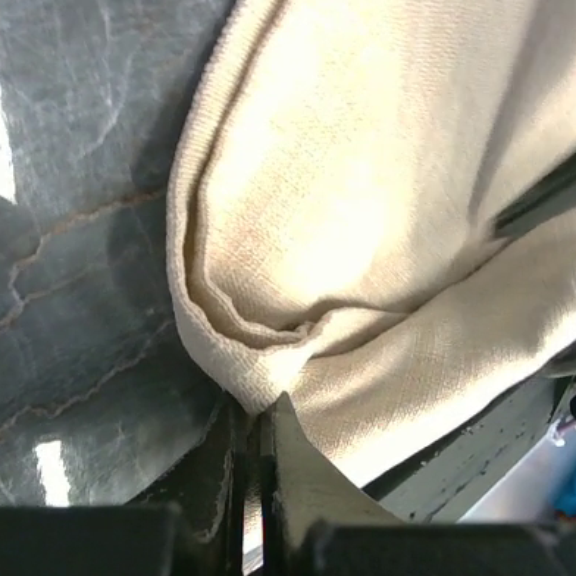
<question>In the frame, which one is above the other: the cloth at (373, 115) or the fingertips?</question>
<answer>the cloth at (373, 115)</answer>
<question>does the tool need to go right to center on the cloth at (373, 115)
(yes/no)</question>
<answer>yes</answer>
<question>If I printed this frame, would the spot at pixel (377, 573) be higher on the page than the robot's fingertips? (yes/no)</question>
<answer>no</answer>
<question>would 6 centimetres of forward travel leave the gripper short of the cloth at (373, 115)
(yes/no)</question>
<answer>no</answer>
